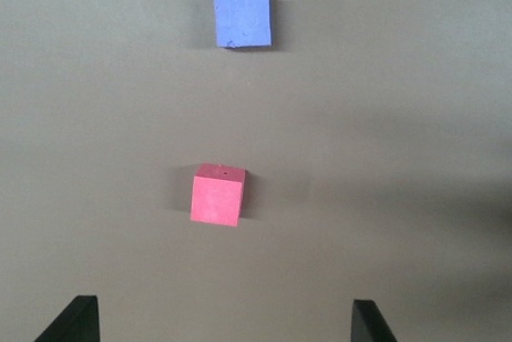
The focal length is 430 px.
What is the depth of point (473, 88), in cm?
54.3
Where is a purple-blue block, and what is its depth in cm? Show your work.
Position in the image: (243, 26)
Opposite edges: (216, 21), (269, 17)
Apparent size = √((269 − 216)² + (21 − 17)²) = 53 px
Physical size ≈ 5.9 cm
Depth = focal length × physical size / apparent size = 430 × 5.9 / 53 = 47.9 cm
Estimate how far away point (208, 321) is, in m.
0.643
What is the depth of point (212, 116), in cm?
56.7
